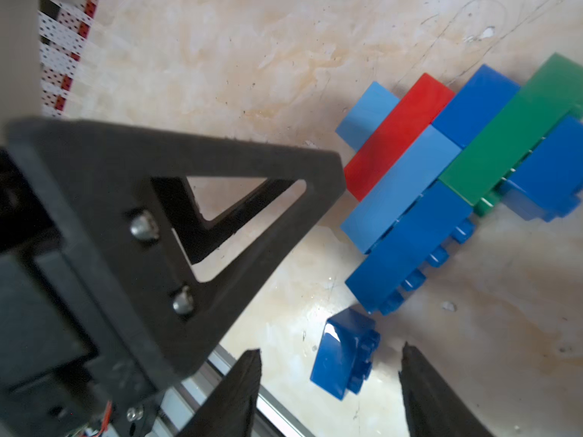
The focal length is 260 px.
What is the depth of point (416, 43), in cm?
15.9
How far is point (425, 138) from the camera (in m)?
0.119
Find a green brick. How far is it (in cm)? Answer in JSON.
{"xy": [561, 81], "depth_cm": 10.0}
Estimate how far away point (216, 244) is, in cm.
14.5
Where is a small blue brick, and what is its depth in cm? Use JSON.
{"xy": [349, 342], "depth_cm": 12.1}
